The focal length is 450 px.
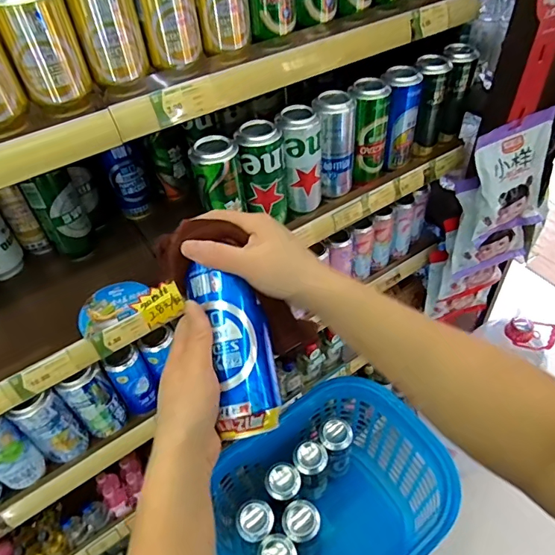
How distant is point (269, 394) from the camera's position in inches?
15.21

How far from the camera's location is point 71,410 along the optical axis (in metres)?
0.69

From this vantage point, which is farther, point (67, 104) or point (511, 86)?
point (511, 86)

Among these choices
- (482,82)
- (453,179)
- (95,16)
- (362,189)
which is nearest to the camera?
(95,16)

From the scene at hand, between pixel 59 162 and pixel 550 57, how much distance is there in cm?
72.0

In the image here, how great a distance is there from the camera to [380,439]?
947mm

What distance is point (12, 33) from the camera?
16.23 inches

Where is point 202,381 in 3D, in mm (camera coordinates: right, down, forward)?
(-59, 81, 358)

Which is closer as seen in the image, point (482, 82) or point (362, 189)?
point (362, 189)

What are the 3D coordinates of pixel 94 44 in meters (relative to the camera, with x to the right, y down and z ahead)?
(-0.187, -0.239, 0.457)

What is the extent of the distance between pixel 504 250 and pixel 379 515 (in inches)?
23.81

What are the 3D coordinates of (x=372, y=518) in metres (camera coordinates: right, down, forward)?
(0.194, 0.491, 0.932)

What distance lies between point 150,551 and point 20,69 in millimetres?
435

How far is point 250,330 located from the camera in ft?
1.25

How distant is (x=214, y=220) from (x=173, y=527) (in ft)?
0.79

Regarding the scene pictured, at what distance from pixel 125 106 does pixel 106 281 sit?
381mm

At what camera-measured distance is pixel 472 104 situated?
83.9 centimetres

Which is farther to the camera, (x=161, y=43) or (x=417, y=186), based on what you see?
(x=417, y=186)

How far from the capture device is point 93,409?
0.70 meters

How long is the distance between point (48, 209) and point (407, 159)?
0.57 meters

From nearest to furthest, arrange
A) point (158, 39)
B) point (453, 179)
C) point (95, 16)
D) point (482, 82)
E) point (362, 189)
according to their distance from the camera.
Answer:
point (95, 16), point (158, 39), point (362, 189), point (482, 82), point (453, 179)

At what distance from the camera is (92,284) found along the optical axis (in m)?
0.77

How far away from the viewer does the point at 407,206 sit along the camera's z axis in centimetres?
90.2
